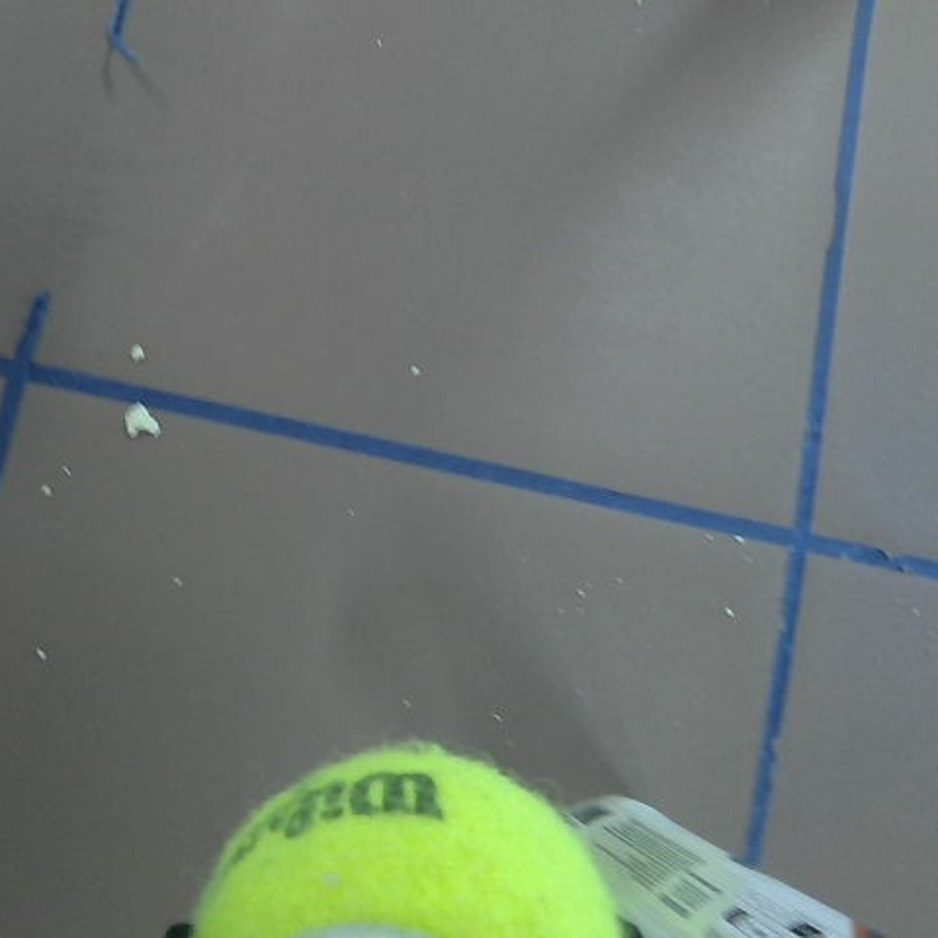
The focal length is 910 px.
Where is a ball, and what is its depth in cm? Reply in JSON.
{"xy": [413, 839], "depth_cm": 13.3}
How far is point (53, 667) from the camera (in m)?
0.42
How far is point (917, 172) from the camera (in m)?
0.50
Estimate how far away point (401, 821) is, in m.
0.14
